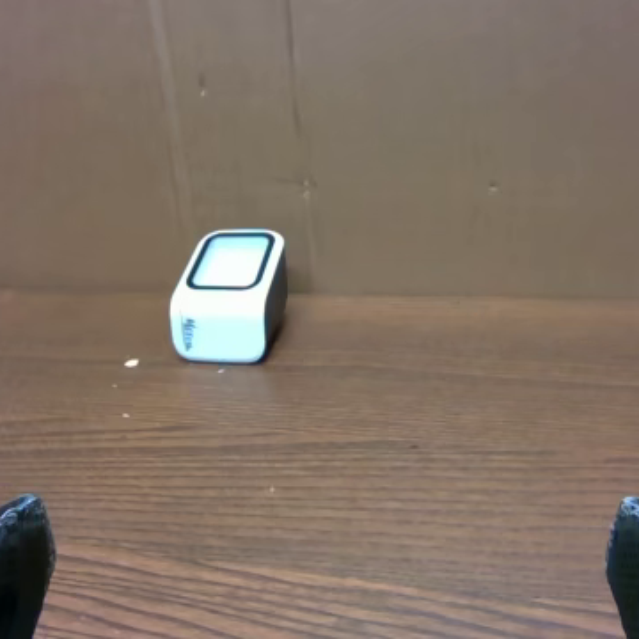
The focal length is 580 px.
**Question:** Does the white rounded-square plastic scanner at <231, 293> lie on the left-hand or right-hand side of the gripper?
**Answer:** left

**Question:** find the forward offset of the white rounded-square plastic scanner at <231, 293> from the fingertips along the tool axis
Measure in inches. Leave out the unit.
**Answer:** 16.1

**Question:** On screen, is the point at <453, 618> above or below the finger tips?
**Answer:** below

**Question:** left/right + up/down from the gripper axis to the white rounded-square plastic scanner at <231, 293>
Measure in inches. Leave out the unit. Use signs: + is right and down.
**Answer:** (-3.5, 4.9)

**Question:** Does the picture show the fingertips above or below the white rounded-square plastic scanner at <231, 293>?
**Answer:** below

